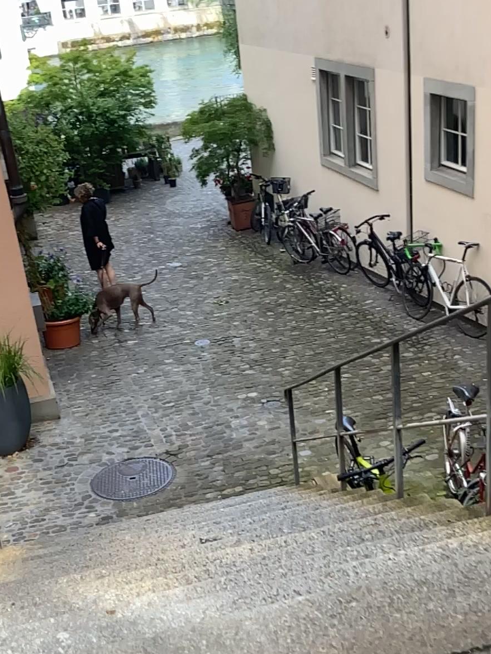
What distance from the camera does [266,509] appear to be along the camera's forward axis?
4281 millimetres

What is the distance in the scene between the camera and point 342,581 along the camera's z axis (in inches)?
92.4

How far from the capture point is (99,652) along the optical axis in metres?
2.13

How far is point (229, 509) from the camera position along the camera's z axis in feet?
14.6

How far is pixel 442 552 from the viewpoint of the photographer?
257 cm

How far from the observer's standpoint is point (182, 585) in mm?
2957

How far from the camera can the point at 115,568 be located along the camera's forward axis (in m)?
3.69

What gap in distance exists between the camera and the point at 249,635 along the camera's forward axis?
2087mm
